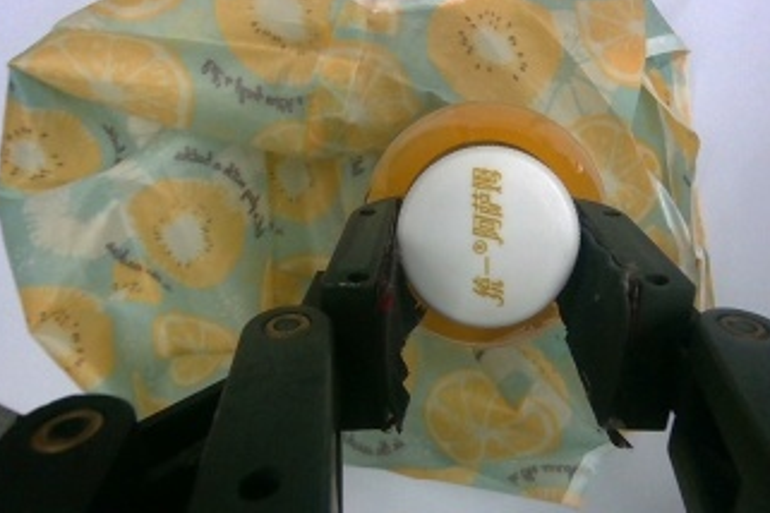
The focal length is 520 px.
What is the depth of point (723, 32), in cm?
24.6
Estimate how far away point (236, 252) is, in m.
0.21
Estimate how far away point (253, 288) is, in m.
0.22
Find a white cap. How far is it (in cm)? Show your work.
Location: (488, 221)
Edge pixels: (399, 237), (579, 237)
Apparent size = 579 - 399 = 180 px
True size ≈ 3.2 cm
Depth = focal length · true size / apparent size = 520 · 3.2 / 180 = 9.2 cm
